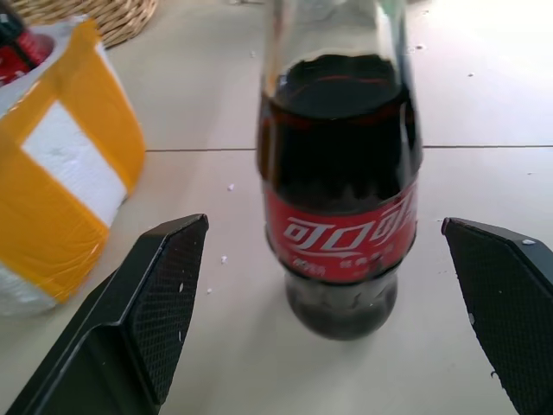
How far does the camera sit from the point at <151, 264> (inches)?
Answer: It's 2.7 inches away.
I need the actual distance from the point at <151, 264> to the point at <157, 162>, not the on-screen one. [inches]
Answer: It's about 8.3 inches.
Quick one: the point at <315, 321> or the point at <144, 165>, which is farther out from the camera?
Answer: The point at <144, 165>, it's more distant.
